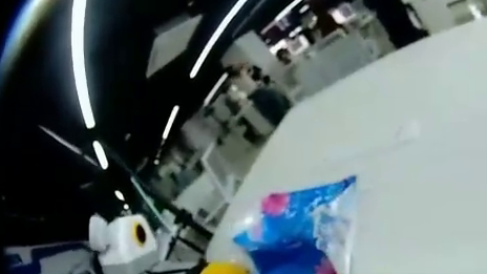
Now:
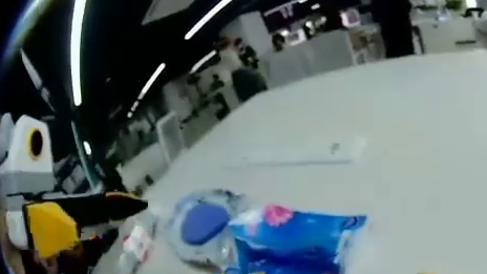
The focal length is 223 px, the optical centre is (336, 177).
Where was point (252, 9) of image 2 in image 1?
[245, 31]
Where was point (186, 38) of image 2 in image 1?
[191, 76]
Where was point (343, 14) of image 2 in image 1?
[336, 11]
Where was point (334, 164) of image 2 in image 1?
[401, 147]
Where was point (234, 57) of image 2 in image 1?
[249, 81]
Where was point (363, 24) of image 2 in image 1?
[357, 13]
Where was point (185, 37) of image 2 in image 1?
[190, 76]
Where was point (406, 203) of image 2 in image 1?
[459, 159]
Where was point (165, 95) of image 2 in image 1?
[186, 134]
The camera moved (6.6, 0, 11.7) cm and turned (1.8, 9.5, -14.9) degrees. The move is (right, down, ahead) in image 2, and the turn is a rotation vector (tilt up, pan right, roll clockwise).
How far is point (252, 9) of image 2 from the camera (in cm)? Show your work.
In image 1: (245, 31)
Lens distortion: too large to triangulate
Depth ~ 332.2 cm
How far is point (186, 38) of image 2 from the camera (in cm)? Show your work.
In image 1: (191, 76)
Lens distortion: too large to triangulate
Depth ~ 313.8 cm
